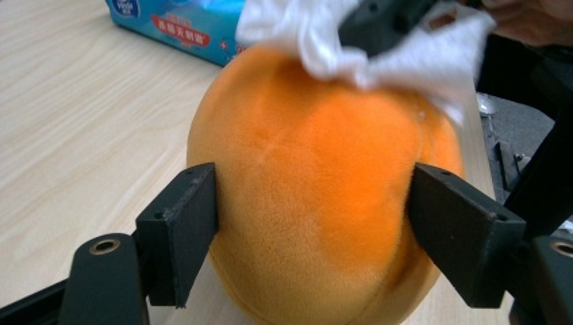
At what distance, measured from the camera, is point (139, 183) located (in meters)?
0.179

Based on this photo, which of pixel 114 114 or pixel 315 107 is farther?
pixel 114 114

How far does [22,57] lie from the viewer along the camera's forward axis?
0.244 meters

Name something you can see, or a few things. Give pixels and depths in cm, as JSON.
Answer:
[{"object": "orange plush fruit", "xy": [318, 188], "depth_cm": 7.9}, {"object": "blue tissue pack", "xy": [183, 23], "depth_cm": 25.3}]

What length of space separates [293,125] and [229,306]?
100mm

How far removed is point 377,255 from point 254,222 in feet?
0.122

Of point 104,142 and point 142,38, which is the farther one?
point 142,38

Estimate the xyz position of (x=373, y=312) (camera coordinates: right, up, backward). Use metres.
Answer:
(0.025, -0.043, -0.084)

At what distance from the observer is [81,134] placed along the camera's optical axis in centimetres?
19.8

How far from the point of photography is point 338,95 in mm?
98

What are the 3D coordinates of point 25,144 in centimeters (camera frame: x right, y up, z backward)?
(-16.8, 1.2, -18.7)

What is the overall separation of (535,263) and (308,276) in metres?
0.049

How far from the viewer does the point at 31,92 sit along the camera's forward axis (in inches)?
8.60

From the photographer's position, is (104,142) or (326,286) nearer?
(326,286)

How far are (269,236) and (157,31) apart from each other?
0.264m

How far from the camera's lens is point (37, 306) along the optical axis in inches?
2.16

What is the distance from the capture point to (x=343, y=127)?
0.082m

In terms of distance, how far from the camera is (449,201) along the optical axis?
0.247 ft
